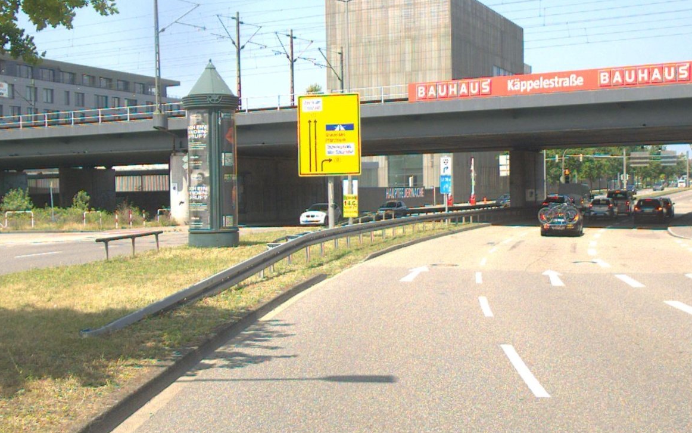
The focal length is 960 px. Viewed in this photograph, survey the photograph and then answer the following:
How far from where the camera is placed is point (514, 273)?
22.3 meters

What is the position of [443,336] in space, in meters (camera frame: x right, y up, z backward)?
(1.17, -1.37, -11.49)

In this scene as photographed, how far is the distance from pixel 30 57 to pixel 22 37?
25 cm

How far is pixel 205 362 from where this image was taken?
9425mm

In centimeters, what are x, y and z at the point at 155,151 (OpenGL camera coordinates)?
(-1340, 437, -6747)

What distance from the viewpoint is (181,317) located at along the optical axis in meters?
11.8

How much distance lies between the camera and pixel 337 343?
10.7 metres

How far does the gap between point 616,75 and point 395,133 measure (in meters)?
14.2

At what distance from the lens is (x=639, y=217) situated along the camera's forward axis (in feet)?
198

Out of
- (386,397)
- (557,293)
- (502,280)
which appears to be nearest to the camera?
(386,397)

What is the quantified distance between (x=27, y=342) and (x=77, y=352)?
3.55 ft

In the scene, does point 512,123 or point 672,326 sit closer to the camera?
point 672,326

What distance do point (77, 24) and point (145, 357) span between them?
308cm

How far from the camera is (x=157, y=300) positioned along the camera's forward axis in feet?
46.0

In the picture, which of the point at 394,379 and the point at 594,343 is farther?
the point at 594,343

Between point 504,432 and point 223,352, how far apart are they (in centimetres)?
426

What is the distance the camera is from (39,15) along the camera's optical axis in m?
8.81

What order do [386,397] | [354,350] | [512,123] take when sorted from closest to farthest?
1. [386,397]
2. [354,350]
3. [512,123]

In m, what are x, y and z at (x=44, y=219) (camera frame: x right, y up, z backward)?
(-17.98, -0.19, -57.55)

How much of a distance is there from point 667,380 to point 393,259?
18291 millimetres

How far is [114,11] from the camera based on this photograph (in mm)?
9154

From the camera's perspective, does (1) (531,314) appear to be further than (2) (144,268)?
No

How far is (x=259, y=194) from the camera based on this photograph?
2970 inches
